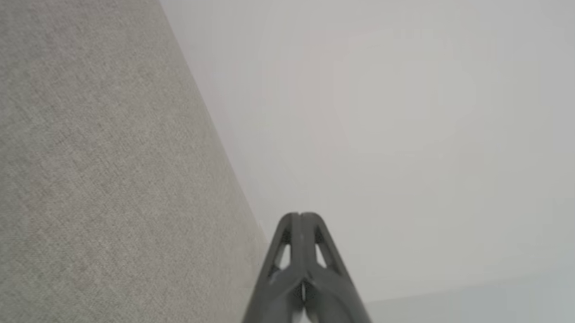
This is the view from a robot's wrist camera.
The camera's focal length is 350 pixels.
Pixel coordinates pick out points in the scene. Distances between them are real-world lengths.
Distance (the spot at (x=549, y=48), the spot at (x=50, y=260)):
58.5 centimeters
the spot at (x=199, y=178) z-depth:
34.1 centimeters
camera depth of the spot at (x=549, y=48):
44.9 centimeters
